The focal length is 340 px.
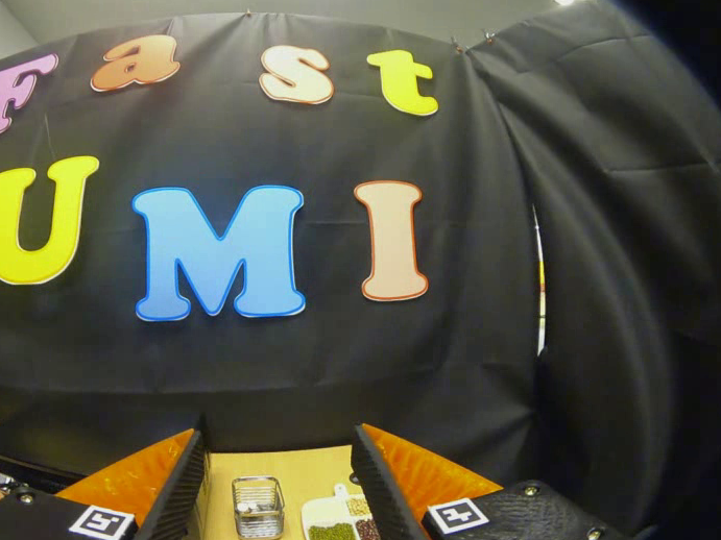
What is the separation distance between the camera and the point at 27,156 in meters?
0.411

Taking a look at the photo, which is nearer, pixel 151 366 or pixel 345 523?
pixel 345 523

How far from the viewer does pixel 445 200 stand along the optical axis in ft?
2.574

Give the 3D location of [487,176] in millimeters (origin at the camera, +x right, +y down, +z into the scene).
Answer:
(346, -273, 801)

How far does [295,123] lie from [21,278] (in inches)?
27.73

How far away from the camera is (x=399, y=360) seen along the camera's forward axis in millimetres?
717

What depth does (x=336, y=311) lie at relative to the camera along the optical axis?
2.200 feet

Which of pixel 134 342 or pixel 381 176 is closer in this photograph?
pixel 134 342

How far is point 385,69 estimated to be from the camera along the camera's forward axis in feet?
2.523

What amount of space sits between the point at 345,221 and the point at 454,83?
639 mm

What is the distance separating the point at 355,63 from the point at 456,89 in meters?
0.309

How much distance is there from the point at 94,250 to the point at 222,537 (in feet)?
2.069

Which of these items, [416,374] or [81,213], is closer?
[81,213]

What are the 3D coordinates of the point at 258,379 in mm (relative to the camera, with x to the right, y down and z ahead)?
(-194, 248, 602)

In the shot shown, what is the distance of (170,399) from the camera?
0.529 metres

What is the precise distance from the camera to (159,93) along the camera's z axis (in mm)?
541

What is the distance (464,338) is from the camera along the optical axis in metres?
0.772

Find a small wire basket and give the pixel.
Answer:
(258, 508)
